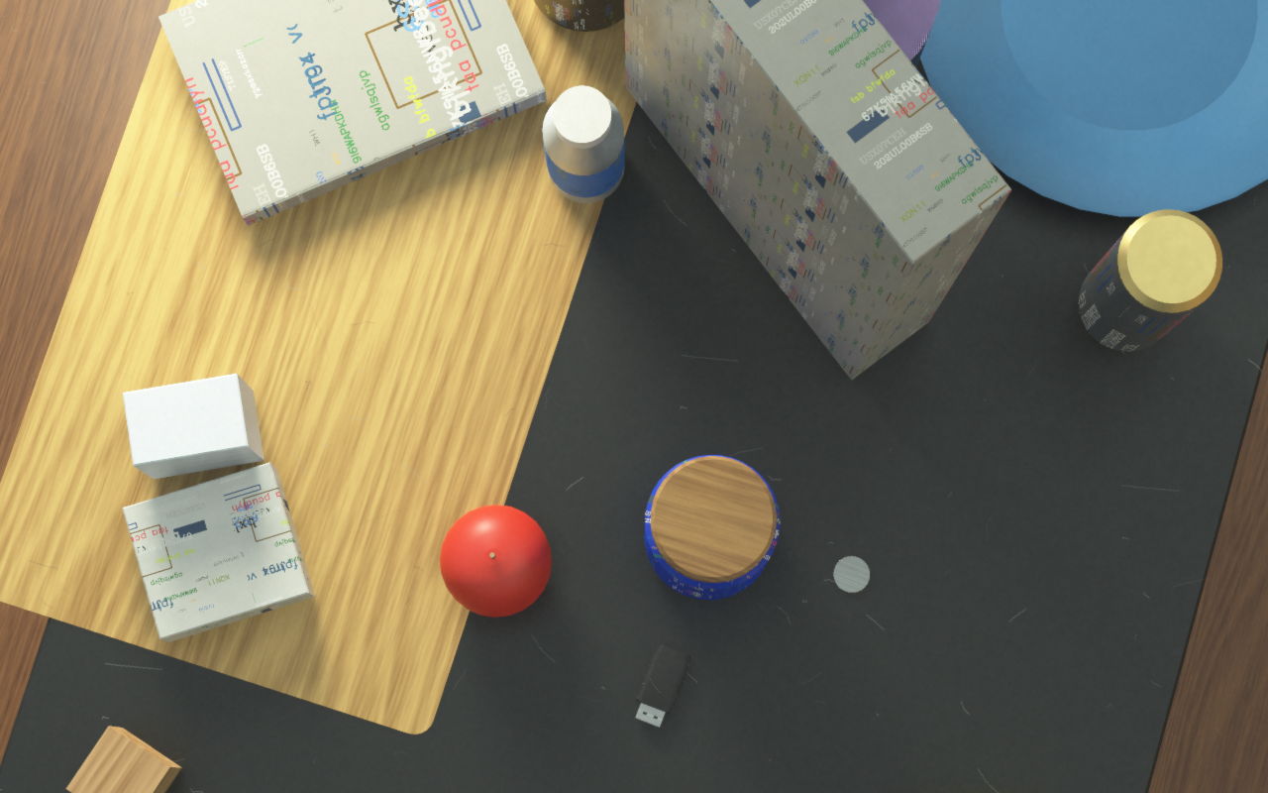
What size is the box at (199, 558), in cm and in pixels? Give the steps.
Real size ≈ 8.5 cm
Edge pixels: (141, 576), (295, 529)
Size in pixels = √((295 − 141)² + (576 − 529)²) = 161 px
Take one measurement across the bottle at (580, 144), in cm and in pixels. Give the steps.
Real size ≈ 4.1 cm
Edge pixels: (544, 144), (623, 144)
Size in pixels = 623 − 544 = 79 px
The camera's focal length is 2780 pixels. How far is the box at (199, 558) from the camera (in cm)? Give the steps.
Depth = focal length × real size ÷ size in pixels = 2780 × 8.5 ÷ 161 = 146.8 cm
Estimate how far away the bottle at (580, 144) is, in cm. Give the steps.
Depth = focal length × real size ÷ size in pixels = 2780 × 4.1 ÷ 79 = 144.3 cm
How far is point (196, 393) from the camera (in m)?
1.463
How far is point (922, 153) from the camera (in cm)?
119.6
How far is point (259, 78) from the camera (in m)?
1.531
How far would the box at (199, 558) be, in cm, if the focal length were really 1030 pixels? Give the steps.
Depth = focal length × real size ÷ size in pixels = 1030 × 8.5 ÷ 161 = 54.4 cm
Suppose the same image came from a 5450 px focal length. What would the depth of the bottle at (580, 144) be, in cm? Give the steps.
Depth = focal length × real size ÷ size in pixels = 5450 × 4.1 ÷ 79 = 282.8 cm
